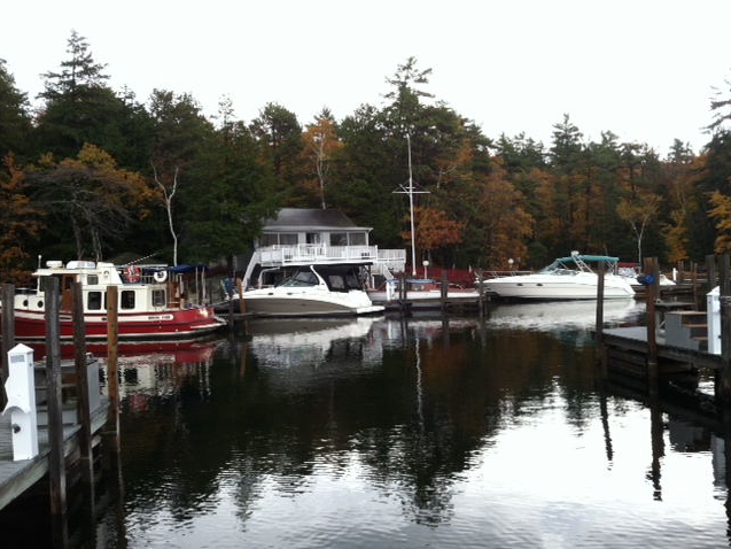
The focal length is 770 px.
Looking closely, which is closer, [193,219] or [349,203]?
[193,219]

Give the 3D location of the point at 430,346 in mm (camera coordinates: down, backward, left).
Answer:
(2728, -29158, -2488)

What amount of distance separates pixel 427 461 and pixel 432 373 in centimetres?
921

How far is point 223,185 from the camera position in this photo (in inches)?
1771

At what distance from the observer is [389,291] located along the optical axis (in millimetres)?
44032

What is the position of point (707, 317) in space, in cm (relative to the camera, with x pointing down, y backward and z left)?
(95, -1690, -754)

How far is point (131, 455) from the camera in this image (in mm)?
14294

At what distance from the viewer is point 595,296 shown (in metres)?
49.4

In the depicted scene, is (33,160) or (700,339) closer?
(700,339)

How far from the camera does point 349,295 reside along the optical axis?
41.0 m

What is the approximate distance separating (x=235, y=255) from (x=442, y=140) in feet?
65.8

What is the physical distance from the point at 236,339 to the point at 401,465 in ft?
65.6

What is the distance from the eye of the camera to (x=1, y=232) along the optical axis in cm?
3814

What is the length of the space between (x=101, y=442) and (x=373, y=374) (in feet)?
32.8

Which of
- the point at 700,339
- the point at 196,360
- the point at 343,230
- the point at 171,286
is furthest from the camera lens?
the point at 343,230

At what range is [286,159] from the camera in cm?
6321

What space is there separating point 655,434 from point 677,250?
5880cm

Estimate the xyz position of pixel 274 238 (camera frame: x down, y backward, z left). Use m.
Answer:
(-2.34, -49.68, 5.88)

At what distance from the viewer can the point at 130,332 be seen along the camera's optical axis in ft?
103

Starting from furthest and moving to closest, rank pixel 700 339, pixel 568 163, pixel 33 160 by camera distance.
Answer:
pixel 568 163, pixel 33 160, pixel 700 339

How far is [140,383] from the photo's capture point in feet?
73.1

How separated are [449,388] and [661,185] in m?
60.4

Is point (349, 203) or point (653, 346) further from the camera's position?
point (349, 203)
